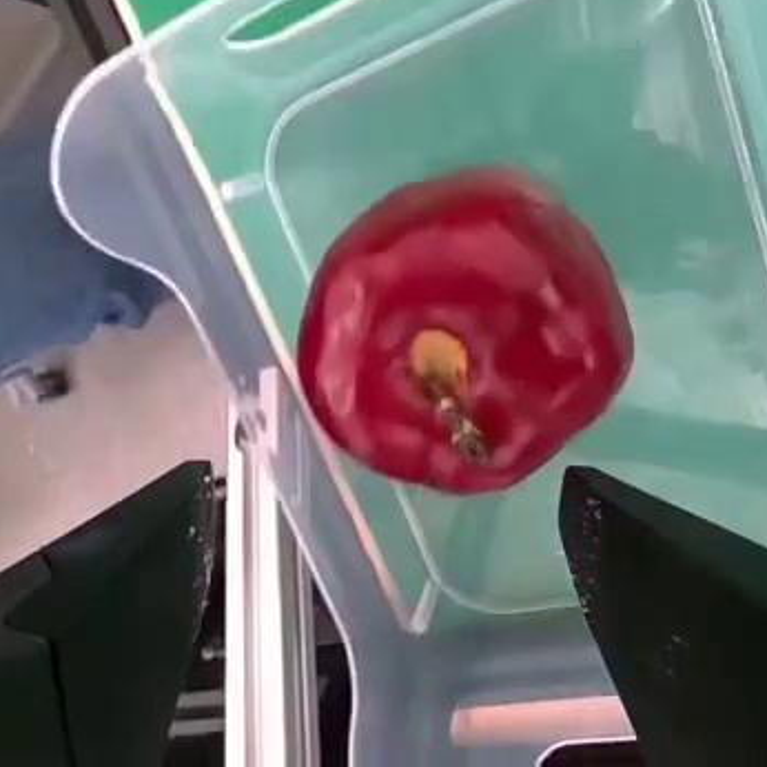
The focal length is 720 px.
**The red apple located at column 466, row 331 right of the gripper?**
yes

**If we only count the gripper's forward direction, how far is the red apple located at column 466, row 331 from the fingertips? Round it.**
0.02m

